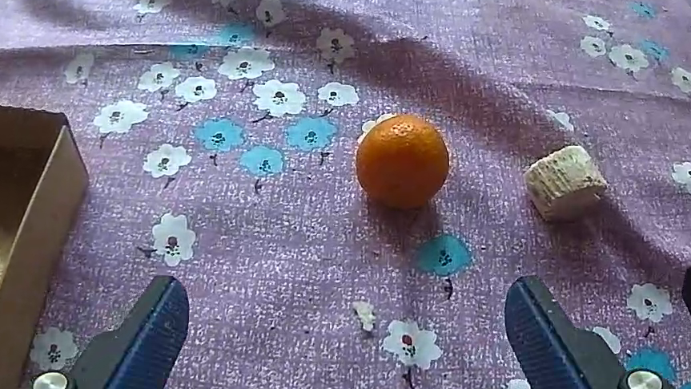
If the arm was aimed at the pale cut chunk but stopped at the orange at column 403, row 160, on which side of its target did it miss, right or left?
left
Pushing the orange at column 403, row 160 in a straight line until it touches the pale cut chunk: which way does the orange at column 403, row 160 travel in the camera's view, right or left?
right
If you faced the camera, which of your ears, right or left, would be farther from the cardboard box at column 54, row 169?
left
